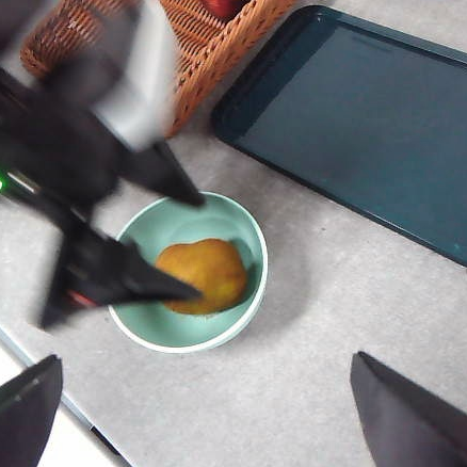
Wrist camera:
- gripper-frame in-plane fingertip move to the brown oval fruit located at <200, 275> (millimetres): left 5, down 63
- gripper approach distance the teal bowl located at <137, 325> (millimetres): 197
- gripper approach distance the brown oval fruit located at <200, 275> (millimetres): 202
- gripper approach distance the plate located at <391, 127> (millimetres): 298
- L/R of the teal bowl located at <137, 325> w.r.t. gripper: left
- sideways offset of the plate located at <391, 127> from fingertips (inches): right 5.9
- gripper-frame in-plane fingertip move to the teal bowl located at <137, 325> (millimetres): left 50, down 100
